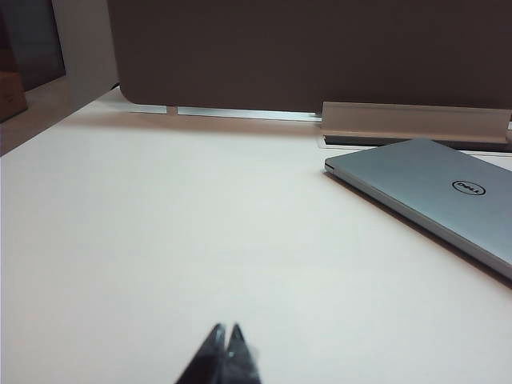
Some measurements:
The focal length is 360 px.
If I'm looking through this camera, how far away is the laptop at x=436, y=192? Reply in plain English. About 47.2 centimeters.
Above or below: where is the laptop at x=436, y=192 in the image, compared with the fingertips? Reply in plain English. The laptop at x=436, y=192 appears above the fingertips in the image.
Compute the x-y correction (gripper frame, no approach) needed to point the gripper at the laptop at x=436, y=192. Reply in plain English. It's 23.1 centimeters right and 14.9 centimeters down in the gripper's frame.
